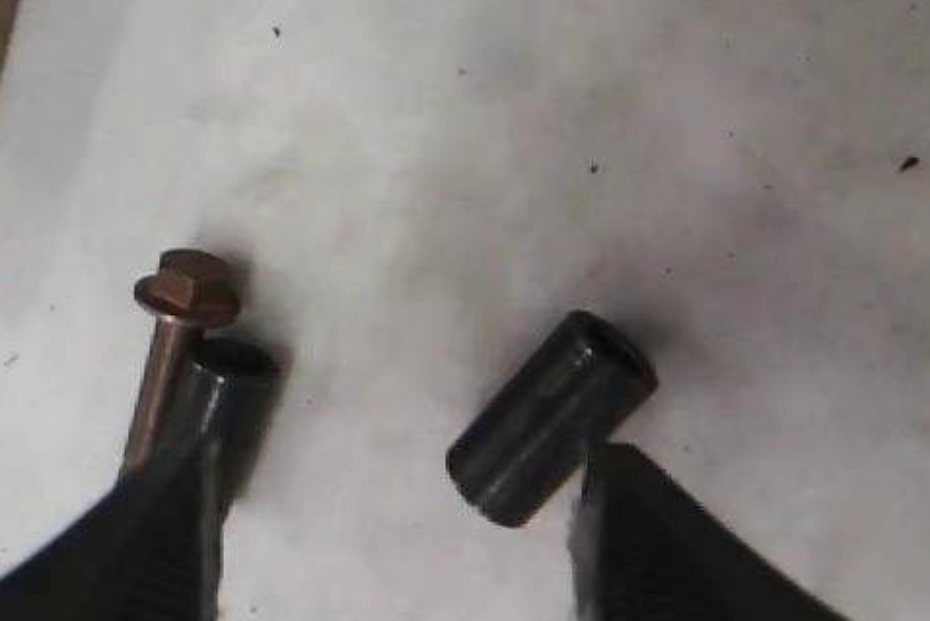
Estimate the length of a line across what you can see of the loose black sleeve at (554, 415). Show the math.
Actual span ≈ 3.7 cm
Edge pixels: (474, 506), (625, 336)
Apparent span = √((625 - 474)² + (506 - 336)²) = 227 px
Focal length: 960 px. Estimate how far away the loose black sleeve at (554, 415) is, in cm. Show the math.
Depth = focal length × actual span / apparent span = 960 × 3.7 / 227 = 15.6 cm
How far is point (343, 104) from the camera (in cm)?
17.6
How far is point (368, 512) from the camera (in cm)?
18.3
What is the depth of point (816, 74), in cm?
14.1
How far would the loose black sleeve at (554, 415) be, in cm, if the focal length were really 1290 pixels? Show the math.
Depth = focal length × actual span / apparent span = 1290 × 3.7 / 227 = 21.0 cm
